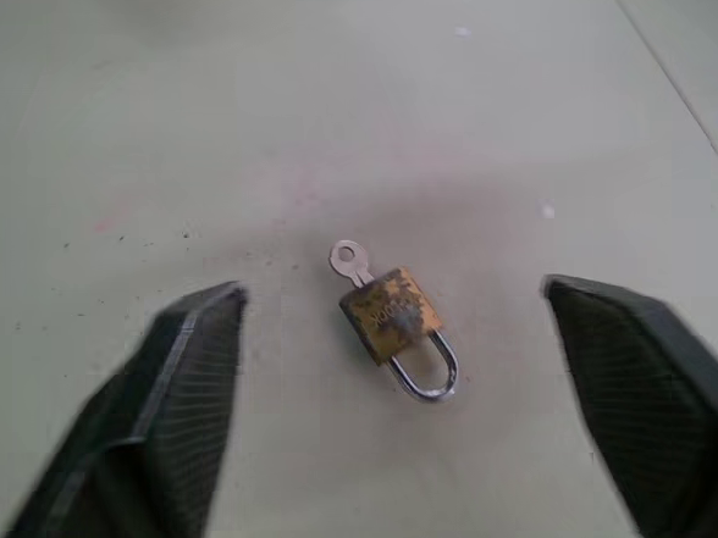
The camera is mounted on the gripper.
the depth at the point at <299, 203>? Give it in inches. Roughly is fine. ~6 in
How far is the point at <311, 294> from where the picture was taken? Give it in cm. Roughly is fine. ~15 cm
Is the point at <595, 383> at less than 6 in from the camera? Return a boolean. true
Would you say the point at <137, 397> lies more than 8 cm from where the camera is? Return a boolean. false
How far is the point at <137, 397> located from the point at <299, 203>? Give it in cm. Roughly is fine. ~11 cm
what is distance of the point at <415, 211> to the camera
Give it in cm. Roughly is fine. ~17 cm
